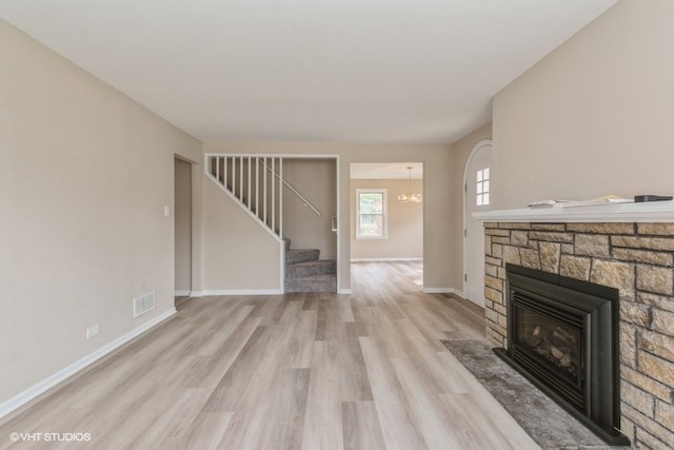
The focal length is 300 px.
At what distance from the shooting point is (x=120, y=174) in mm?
3014

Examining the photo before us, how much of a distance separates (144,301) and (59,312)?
110 centimetres

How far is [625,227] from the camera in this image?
1.62 m

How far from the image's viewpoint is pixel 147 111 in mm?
3479

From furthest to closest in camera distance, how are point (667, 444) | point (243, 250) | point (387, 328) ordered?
point (243, 250) > point (387, 328) > point (667, 444)

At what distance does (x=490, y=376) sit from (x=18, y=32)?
13.6ft

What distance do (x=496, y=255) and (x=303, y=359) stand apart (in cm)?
207

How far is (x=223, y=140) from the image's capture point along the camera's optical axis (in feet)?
16.2

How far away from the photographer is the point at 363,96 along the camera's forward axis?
3.10 m

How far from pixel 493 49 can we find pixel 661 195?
1.45 metres

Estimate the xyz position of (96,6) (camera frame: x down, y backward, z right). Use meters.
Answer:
(-1.30, -1.80, -1.44)

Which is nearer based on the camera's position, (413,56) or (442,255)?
(413,56)

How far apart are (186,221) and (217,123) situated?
190 centimetres

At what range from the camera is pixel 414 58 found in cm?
237

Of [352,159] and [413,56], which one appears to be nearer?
[413,56]

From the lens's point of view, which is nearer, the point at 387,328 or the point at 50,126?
the point at 50,126

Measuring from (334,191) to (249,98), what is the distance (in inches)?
120

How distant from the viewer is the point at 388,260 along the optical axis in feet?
29.8

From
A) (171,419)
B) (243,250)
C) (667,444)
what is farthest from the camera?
(243,250)

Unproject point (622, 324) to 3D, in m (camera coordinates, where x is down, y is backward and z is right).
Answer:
(0.54, -1.64, 1.56)

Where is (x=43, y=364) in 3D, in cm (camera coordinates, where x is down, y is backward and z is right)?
(101, -218, -212)

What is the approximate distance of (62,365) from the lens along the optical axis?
2.34 metres

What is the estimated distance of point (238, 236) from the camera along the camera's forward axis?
496 cm
